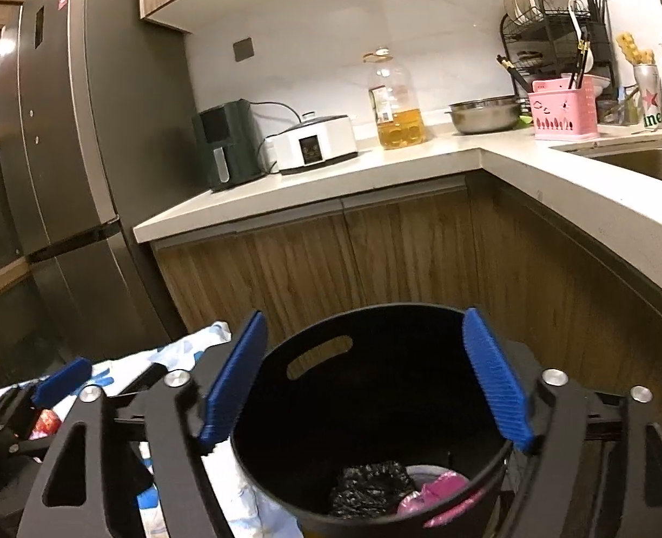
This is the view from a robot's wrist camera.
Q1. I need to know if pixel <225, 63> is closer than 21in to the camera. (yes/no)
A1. No.

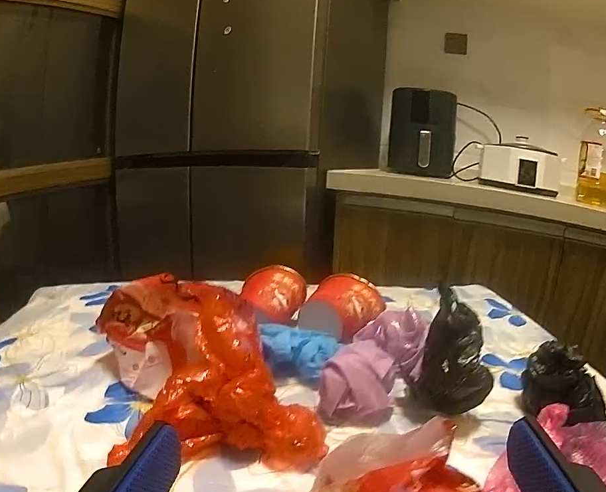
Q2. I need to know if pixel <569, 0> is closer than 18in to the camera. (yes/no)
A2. No.

